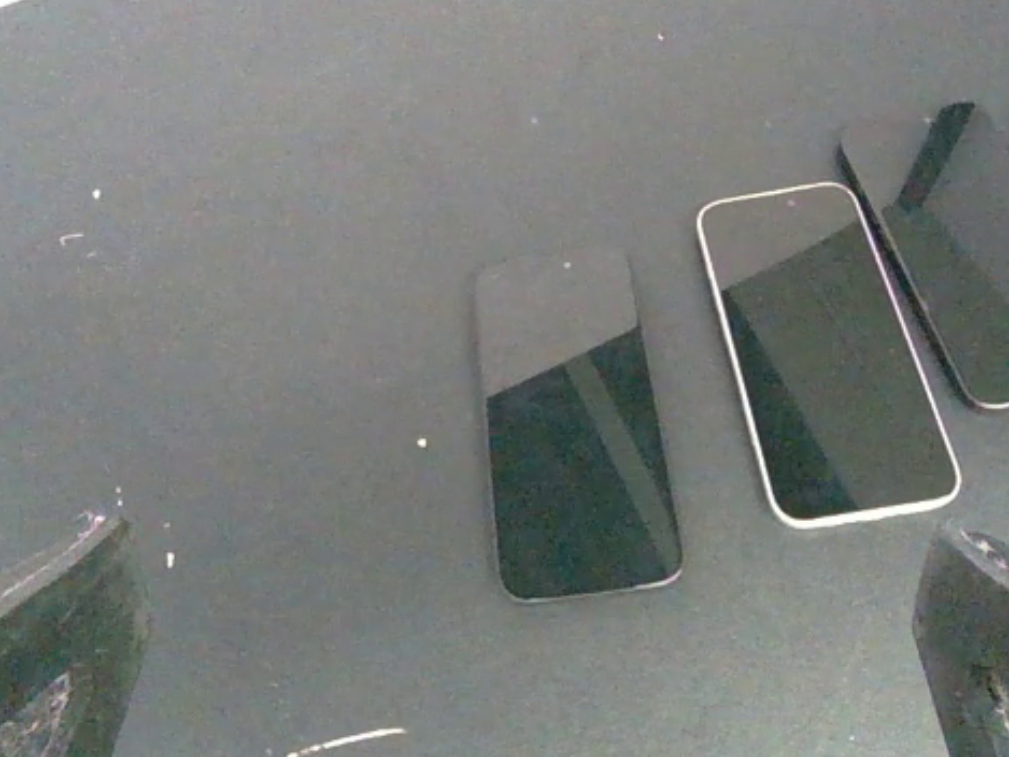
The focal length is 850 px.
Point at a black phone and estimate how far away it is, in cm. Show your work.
Location: (850, 441)
Opposite edges: (736, 380), (906, 331)
Span in the image = sqrt((906 - 736)^2 + (380 - 331)^2) = 177 px
Actual span: about 7.2 cm
Depth = focal length * actual span / span in the image = 850 * 7.2 / 177 = 34.6 cm
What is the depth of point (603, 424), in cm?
34.3
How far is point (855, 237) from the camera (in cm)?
36.5
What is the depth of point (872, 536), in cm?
31.0
